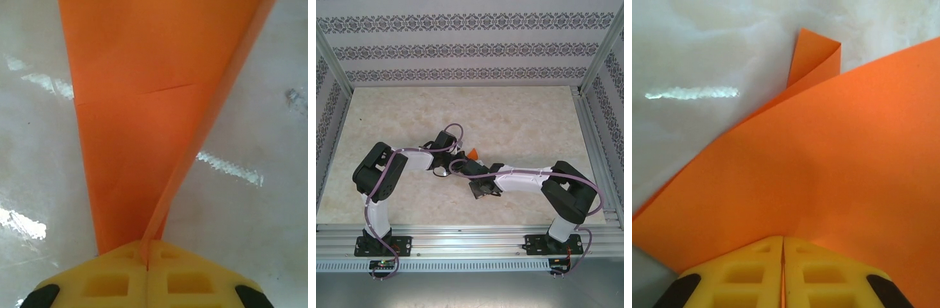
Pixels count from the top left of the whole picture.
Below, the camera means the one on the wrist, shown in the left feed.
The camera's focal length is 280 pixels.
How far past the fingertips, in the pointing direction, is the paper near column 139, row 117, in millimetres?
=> 15 millimetres from the fingertips.
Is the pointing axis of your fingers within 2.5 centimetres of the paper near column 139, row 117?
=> Nope.
